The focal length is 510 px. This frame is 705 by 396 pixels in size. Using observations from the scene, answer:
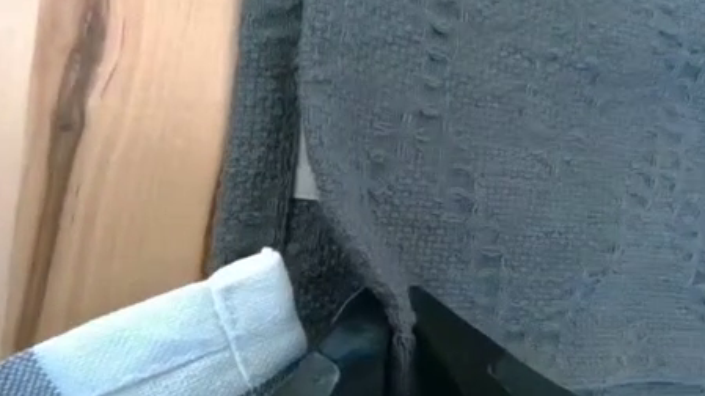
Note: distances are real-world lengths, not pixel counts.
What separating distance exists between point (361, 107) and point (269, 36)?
0.083 feet

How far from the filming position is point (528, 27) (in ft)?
0.43

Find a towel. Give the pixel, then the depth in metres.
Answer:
[555, 134], 0.133 metres

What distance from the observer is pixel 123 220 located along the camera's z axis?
0.336 ft

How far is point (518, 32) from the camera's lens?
130mm

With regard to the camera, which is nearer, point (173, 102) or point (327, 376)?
point (327, 376)

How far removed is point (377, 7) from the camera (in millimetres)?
119

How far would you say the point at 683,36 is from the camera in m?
0.14

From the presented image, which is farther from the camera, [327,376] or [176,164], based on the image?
[176,164]

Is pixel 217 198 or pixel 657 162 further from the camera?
pixel 657 162

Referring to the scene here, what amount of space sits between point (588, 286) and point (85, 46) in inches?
5.16

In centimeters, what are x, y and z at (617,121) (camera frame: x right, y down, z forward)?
(7.2, -2.0, 13.9)

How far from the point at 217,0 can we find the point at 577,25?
0.297ft

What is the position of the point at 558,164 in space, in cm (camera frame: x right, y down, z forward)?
(5.3, -0.9, 13.3)

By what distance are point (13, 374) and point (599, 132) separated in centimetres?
14.4

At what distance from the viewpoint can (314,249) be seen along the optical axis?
0.366ft

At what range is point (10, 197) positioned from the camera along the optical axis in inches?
3.80

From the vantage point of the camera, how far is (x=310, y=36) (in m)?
0.11
